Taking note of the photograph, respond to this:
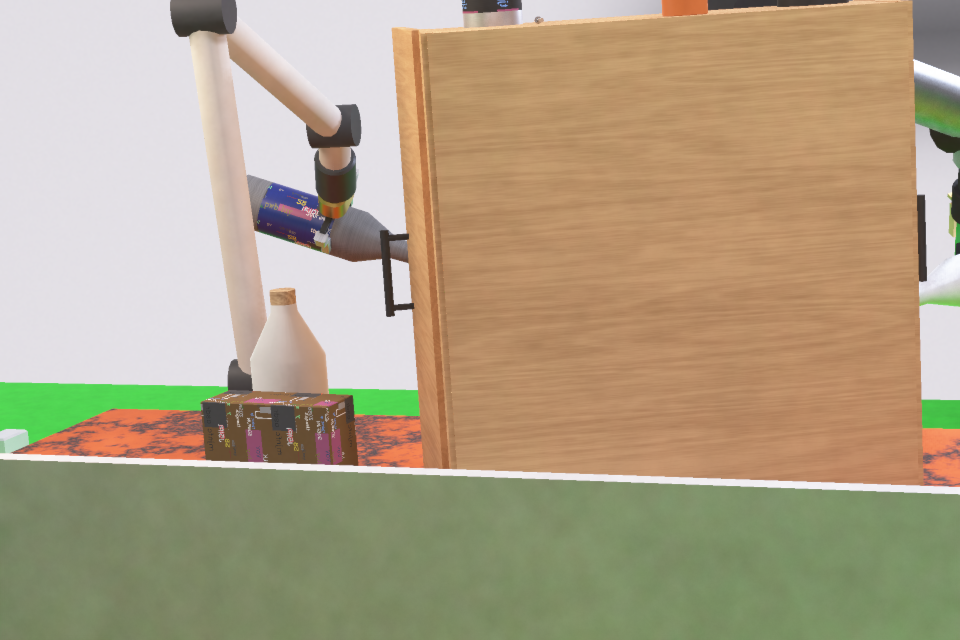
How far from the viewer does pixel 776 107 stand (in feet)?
6.133

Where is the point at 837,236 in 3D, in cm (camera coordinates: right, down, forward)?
(36.6, -8.6, 189.5)

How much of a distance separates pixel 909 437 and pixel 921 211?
0.438 meters

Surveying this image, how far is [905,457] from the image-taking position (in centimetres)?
194.0

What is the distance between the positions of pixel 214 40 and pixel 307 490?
27.38 inches

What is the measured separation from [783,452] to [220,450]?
0.611m

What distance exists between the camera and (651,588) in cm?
153.7

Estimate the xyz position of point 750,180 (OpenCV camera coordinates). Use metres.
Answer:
(0.275, -0.142, 1.881)

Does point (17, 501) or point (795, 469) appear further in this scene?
point (795, 469)

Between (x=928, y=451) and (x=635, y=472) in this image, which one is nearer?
(x=635, y=472)

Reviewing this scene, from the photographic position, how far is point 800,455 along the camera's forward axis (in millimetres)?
1935

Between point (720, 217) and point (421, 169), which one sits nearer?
point (720, 217)

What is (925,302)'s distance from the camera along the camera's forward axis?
2.730 meters

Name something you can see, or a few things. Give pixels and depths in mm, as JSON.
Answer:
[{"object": "bottle", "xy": [307, 219], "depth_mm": 2658}]

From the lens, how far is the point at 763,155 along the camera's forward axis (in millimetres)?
1877

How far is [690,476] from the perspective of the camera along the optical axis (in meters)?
1.933

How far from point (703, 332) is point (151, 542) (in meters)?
0.601

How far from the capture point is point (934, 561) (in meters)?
1.447
